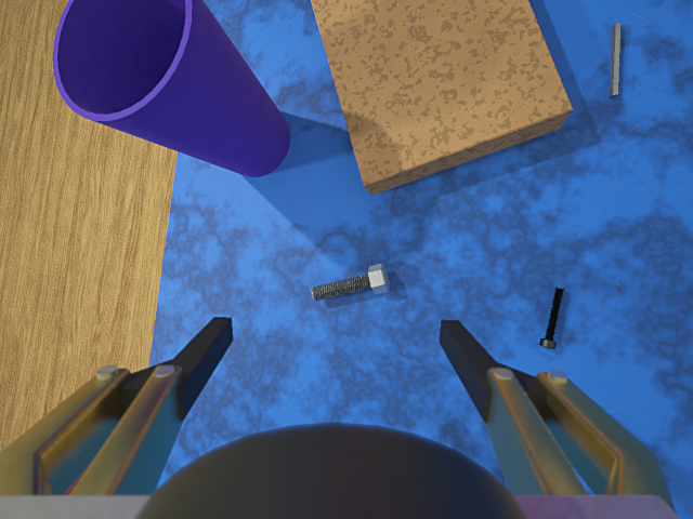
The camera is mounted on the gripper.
Work out which of the bolt at (354, 284) and the cup at (191, 95) is closer to the camera.
cup
Work out which of the surface at (685, 434) and the surface at (575, 47) is closer to the camera.
surface at (685, 434)
Work out which of the surface at (198, 2) and the box at (437, 81) is closer to the camera.
surface at (198, 2)
Work out which of the surface at (15, 181) and the surface at (439, 82) is closer to the camera.
surface at (439, 82)
Work out which of the surface at (152, 64) and the surface at (265, 250) is closer to the camera.
surface at (152, 64)
